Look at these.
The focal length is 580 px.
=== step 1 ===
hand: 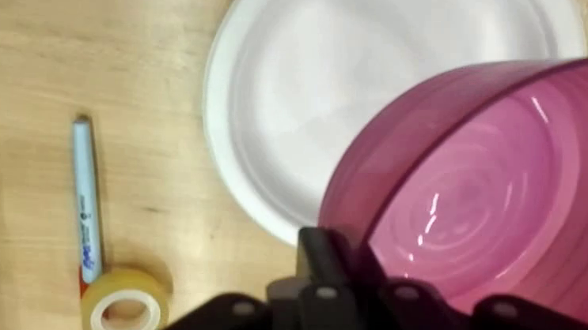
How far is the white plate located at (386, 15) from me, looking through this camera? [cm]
The white plate located at (386, 15) lies at roughly 24.9 centimeters from the camera.

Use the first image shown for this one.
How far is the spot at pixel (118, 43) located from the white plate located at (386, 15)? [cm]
Between the spot at pixel (118, 43) and the white plate located at (386, 15), the distance is 11.5 centimeters.

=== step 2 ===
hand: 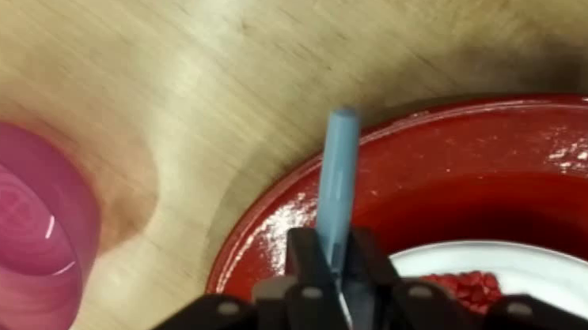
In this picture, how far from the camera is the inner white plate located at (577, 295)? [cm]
The camera is separated from the inner white plate located at (577, 295) by 24.0 centimeters.

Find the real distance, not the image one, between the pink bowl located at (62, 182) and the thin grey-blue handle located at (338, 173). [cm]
A string stretched from the pink bowl located at (62, 182) to the thin grey-blue handle located at (338, 173) would measure 14.9 centimeters.

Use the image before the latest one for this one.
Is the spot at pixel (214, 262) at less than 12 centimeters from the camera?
No.

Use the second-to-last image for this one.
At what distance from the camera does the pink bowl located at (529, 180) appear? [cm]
The estimated depth of the pink bowl located at (529, 180) from the camera is 21.4 centimeters.

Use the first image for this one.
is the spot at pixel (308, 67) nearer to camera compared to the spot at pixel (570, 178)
No.

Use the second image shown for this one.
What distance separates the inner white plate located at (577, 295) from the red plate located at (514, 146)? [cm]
The direct distance between the inner white plate located at (577, 295) and the red plate located at (514, 146) works out to 7.3 centimeters.

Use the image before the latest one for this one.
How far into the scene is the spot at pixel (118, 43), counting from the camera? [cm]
The camera sees the spot at pixel (118, 43) at a depth of 25.2 centimeters.

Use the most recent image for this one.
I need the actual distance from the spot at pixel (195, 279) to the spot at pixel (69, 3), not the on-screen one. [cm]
In the real scene, the spot at pixel (195, 279) and the spot at pixel (69, 3) are separated by 14.0 centimeters, point to point.

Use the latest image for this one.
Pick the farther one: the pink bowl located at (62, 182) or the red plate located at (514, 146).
Measured from the camera, the farther of the pink bowl located at (62, 182) and the red plate located at (514, 146) is the pink bowl.

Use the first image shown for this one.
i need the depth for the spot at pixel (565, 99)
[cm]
The spot at pixel (565, 99) appears at a camera distance of 19.7 centimeters.

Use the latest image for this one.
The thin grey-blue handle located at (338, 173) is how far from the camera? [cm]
In camera coordinates, the thin grey-blue handle located at (338, 173) has a depth of 15.4 centimeters.

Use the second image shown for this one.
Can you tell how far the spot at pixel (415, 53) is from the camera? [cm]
In camera coordinates, the spot at pixel (415, 53) has a depth of 22.3 centimeters.

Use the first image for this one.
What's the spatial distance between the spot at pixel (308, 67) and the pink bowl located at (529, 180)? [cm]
The segment joining the spot at pixel (308, 67) and the pink bowl located at (529, 180) has a length of 9.9 centimeters.

